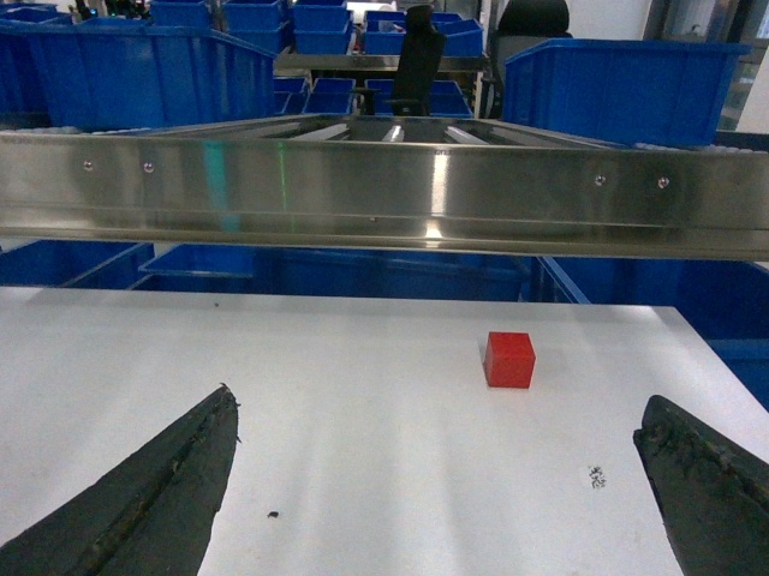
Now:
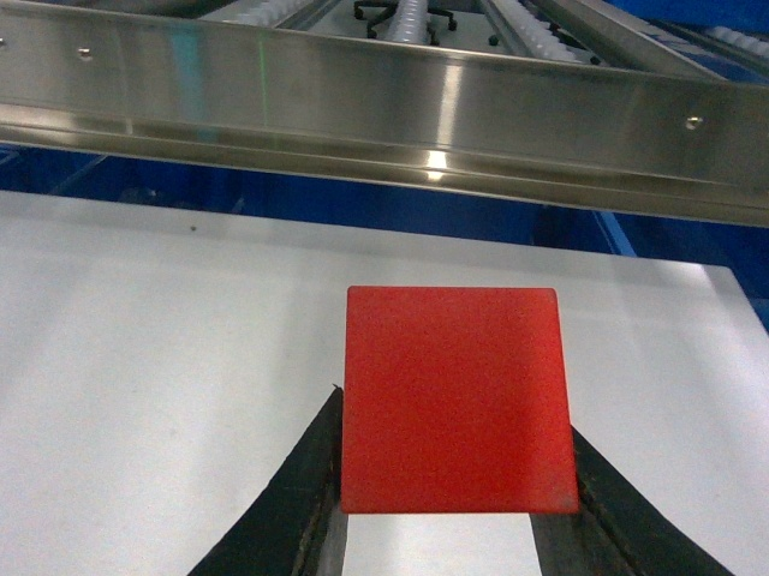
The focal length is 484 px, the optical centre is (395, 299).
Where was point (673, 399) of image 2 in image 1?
[636, 401]
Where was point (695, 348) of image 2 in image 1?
[650, 364]
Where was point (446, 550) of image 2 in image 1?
[448, 519]
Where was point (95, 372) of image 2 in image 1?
[138, 408]
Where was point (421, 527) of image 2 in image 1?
[425, 503]
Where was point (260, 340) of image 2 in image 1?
[278, 378]
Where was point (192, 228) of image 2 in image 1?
[216, 304]
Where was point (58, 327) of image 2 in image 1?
[106, 378]
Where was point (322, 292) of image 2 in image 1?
[329, 342]
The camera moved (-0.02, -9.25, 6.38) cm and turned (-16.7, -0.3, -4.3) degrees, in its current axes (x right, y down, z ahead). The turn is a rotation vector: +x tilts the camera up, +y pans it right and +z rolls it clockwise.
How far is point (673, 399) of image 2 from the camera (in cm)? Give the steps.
In image 1: (636, 401)
Lens distortion: small
Corrected for the turn = (636, 401) rotated by (16.7, 0.3, 4.3) degrees = (631, 276)
Disparity in y = 276 - 399 = -123 px
Pixels from centre = 276 - 299 = -23 px
Depth = (focal length × move down - pixels from centre × move ahead) / disparity = (484 × (-9.25) - (-23) × 6.38) / (-123) = (-4477 - (-146.74)) / (-123) = -4330.26 / (-123) = 35.2 cm
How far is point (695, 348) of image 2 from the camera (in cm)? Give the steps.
In image 1: (650, 364)
Lens distortion: small
Corrected for the turn = (650, 364) rotated by (16.7, 0.3, 4.3) degrees = (652, 241)
Disparity in y = 241 - 348 = -107 px
Pixels from centre = 241 - 299 = -58 px
Depth = (focal length × move down - pixels from centre × move ahead) / disparity = (484 × (-9.25) - (-58) × 6.38) / (-107) = (-4477 - (-370.04)) / (-107) = -4106.96 / (-107) = 38.4 cm
